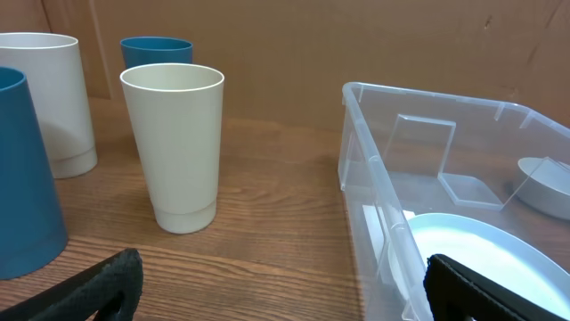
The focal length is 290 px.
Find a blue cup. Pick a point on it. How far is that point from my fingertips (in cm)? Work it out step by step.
Where the fingertips would meet: pixel (283, 263), depth ≈ 9.5 cm
Blue cup: pixel (171, 52), depth ≈ 35.1 cm
Forward = object depth - fingertip depth = 35.1 - 9.5 = 25.6 cm
Right of the fingertips ≈ -13.9 cm
Down from the fingertips ≈ -16.7 cm
Straight-line distance = sqrt(forward^2 + right^2 + down^2) = sqrt(25.6^2 + (-13.9)^2 + (-16.7)^2) = 33.6 cm
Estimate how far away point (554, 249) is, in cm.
35.8
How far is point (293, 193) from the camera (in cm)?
41.0
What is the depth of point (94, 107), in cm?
58.6
